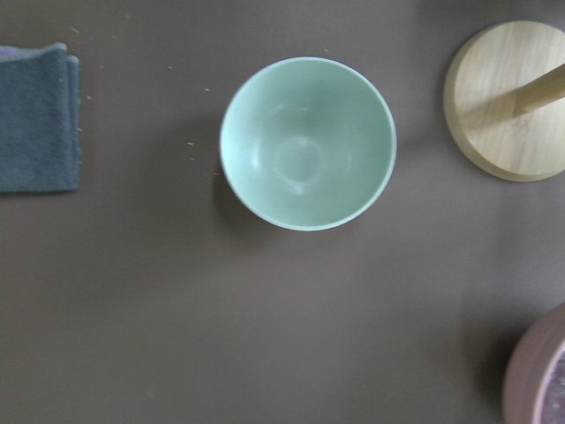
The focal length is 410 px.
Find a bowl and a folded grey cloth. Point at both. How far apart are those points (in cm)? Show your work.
Bowl: at (307, 141), depth ≈ 36.0 cm
Folded grey cloth: at (35, 119), depth ≈ 34.5 cm
Difference across the image ≈ 23.2 cm
Depth difference = 36.0 - 34.5 = 1.5 cm
Total distance = √(difference across the image² + depth difference²) = √(23.2² + 1.5²) = 23.2 cm
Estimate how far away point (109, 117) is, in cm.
35.7
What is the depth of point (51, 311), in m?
0.343
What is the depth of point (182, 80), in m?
0.364
